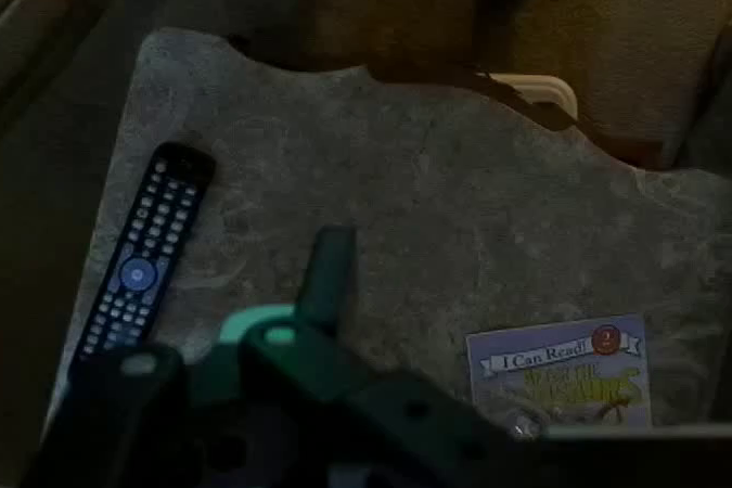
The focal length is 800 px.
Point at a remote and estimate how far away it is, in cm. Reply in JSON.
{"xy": [150, 251], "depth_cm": 63.4}
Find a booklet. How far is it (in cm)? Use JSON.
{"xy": [561, 369], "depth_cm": 67.7}
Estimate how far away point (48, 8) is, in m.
1.12
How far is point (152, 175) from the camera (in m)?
0.63
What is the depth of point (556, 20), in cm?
129.9
